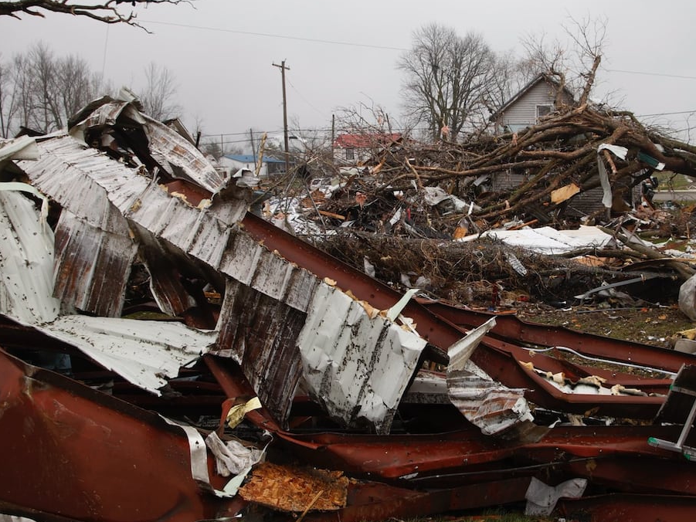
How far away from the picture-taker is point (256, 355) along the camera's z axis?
3695 mm

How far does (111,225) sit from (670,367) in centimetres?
395

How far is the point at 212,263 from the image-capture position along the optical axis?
143 inches

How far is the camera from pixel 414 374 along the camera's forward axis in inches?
140

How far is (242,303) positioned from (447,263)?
5534 mm

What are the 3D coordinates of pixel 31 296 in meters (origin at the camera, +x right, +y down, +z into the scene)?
(-1.75, 0.19, 3.68)

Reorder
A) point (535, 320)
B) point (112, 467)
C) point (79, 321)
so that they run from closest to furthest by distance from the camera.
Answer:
1. point (112, 467)
2. point (79, 321)
3. point (535, 320)

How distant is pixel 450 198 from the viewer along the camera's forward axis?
514 inches

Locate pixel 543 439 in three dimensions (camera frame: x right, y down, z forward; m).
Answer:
(1.08, 0.98, 3.41)

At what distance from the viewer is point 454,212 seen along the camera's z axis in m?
12.8

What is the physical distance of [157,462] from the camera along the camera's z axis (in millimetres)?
3191

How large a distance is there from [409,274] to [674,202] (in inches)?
504

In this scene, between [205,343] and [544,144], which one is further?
[544,144]

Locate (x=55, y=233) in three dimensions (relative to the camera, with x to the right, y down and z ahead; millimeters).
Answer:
(-1714, -167, 3878)

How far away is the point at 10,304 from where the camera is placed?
11.8 ft

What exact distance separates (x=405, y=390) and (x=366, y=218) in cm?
895

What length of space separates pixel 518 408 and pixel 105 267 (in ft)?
8.12

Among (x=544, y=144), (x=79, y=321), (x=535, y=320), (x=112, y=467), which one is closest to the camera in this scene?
(x=112, y=467)

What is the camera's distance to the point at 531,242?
403 inches

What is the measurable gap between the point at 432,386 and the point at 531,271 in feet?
17.6

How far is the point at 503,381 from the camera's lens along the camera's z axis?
3.64 meters

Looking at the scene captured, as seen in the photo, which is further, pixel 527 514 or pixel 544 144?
pixel 544 144

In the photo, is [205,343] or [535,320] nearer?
[205,343]
